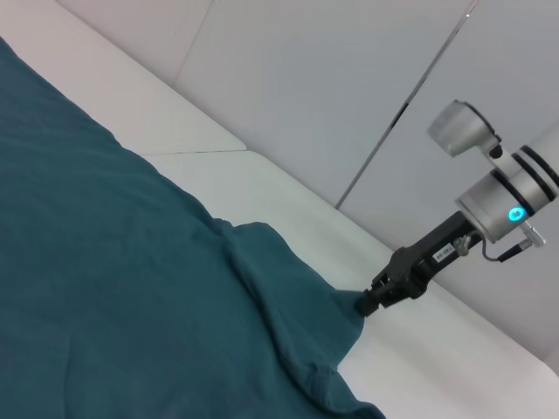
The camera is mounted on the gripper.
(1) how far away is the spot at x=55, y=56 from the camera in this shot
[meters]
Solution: Approximately 0.766 m
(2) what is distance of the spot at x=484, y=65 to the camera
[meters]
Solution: Approximately 0.736 m
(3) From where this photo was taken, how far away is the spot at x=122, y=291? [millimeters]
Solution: Approximately 398 mm
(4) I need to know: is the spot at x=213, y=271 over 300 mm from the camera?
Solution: Yes
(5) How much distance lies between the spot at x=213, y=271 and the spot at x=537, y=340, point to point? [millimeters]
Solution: Approximately 521 mm
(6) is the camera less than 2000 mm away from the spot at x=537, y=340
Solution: Yes
